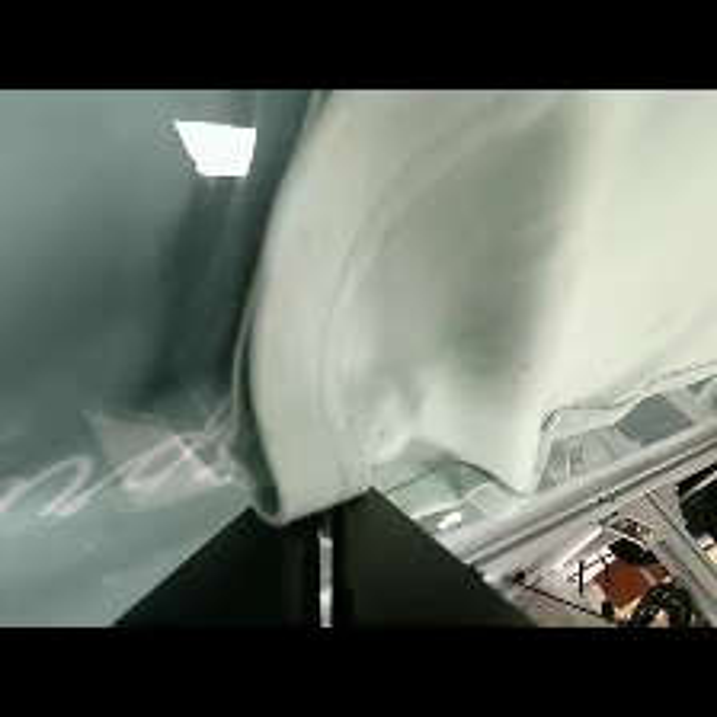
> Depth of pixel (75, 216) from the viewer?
4 in or so.
